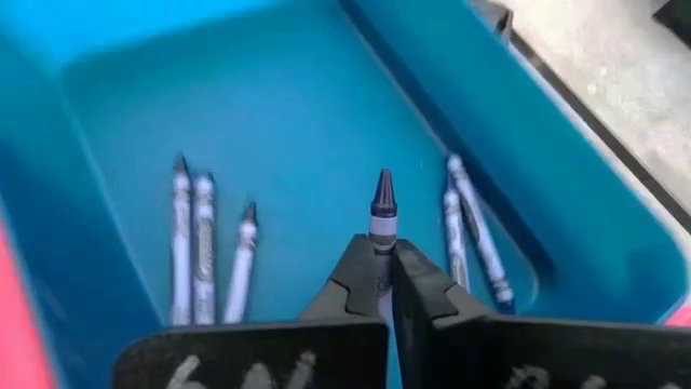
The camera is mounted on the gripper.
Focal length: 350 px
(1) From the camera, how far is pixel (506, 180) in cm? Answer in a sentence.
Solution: From where the picture was taken, pixel (506, 180) is about 18.3 cm away.
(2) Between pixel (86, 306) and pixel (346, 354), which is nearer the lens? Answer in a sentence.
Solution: Of pixel (346, 354) and pixel (86, 306), the one in front from the camera's view is pixel (346, 354).
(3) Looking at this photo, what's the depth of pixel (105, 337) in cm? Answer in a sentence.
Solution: The scene depth at pixel (105, 337) is 10.9 cm.
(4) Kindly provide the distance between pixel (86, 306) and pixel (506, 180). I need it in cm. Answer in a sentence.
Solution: The distance separating pixel (86, 306) and pixel (506, 180) is roughly 18.6 cm.
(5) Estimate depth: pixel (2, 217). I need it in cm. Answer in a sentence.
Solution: The distance from the camera to pixel (2, 217) is 9.5 cm.
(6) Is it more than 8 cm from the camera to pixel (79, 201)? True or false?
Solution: True
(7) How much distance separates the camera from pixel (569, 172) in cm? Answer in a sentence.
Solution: Measured from the camera, pixel (569, 172) is 15.2 cm away.
